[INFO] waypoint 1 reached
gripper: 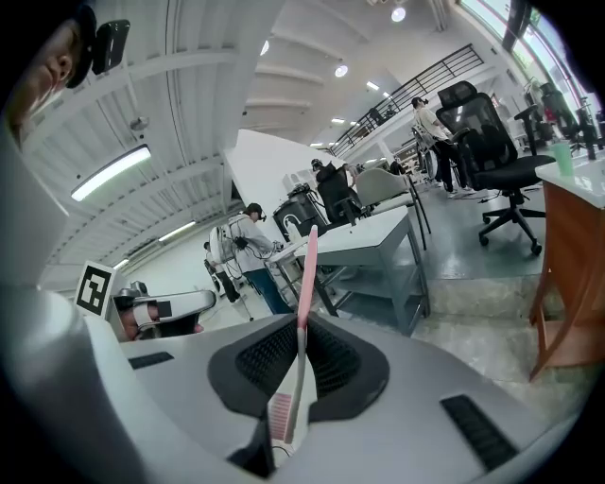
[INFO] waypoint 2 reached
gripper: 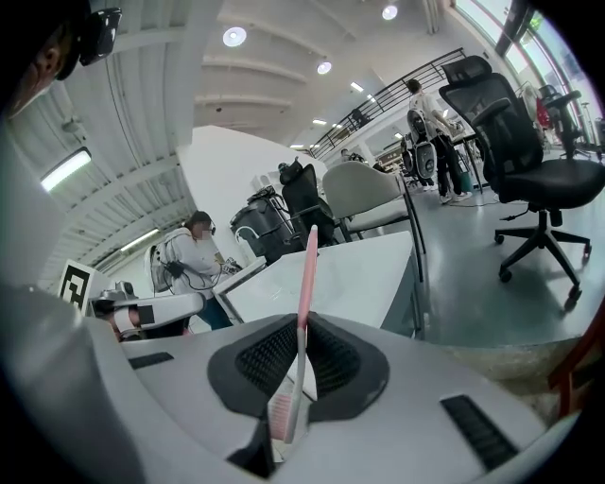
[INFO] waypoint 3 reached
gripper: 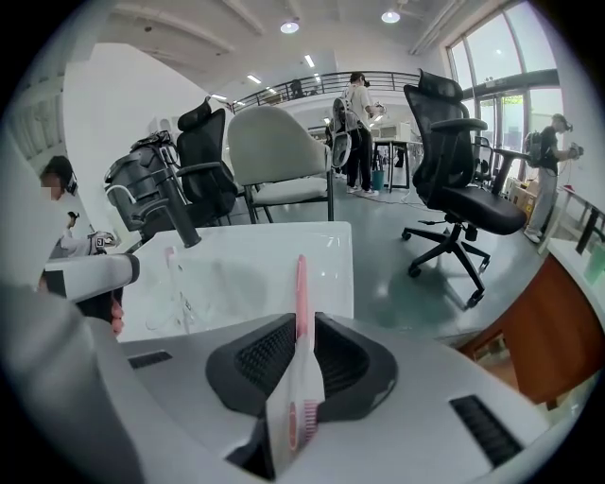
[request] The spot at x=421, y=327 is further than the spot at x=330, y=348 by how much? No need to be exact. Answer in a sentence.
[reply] In this image, the spot at x=421, y=327 is behind the spot at x=330, y=348 by roughly 0.4 metres.
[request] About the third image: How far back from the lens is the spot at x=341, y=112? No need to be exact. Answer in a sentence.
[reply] Looking through the camera, the spot at x=341, y=112 is about 1.2 metres away.
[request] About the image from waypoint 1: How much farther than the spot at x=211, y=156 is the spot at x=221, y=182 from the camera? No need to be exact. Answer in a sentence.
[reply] Along the optical axis, the spot at x=221, y=182 is offset behind the spot at x=211, y=156 by 0.8 metres.
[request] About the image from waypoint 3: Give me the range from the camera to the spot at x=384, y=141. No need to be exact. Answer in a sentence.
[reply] The picture puts the spot at x=384, y=141 at a depth of 1.6 metres.
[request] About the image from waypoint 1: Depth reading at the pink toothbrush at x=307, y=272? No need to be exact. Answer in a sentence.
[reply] The range from the camera to the pink toothbrush at x=307, y=272 is 0.1 metres.
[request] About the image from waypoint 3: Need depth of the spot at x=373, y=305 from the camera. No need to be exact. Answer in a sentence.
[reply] Seen from the camera, the spot at x=373, y=305 lies at a depth of 0.6 metres.
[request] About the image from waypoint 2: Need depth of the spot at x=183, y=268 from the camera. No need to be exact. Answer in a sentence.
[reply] The camera is separated from the spot at x=183, y=268 by 0.9 metres.
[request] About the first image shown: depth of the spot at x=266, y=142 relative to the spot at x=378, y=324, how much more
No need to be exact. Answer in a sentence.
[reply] The range offset of the spot at x=266, y=142 beyond the spot at x=378, y=324 is 2.2 metres.
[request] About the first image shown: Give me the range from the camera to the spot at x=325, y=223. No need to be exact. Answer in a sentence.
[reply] In camera coordinates, the spot at x=325, y=223 has a depth of 2.0 metres.
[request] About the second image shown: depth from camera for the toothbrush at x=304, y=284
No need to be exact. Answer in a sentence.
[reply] Measured from the camera, the toothbrush at x=304, y=284 is 0.1 metres away.
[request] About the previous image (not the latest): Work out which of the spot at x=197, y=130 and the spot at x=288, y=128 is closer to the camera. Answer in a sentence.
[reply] Depth-wise, of the spot at x=197, y=130 and the spot at x=288, y=128, the nearer is the spot at x=197, y=130.
